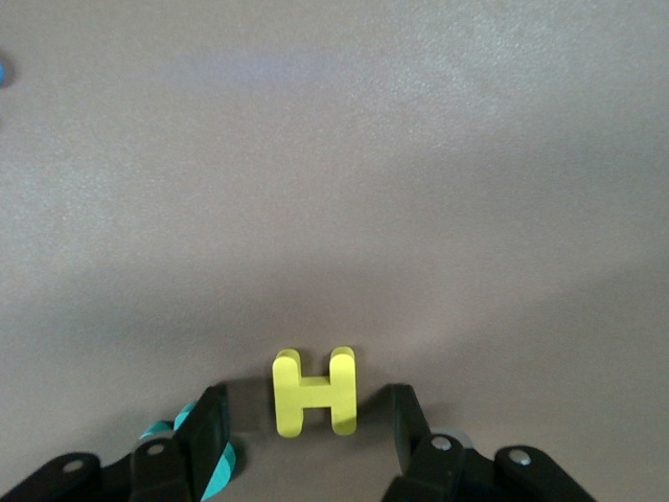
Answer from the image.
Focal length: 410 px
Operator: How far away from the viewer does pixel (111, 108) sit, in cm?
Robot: 13.7
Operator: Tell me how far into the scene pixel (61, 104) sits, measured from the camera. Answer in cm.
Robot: 13.7
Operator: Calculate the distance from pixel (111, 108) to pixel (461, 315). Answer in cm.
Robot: 14.3
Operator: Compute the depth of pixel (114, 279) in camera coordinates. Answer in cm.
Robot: 14.6
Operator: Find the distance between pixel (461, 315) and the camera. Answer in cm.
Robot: 14.9
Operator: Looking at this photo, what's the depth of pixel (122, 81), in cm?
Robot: 13.6
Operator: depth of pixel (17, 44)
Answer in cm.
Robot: 13.4
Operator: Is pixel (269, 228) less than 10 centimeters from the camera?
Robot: No.
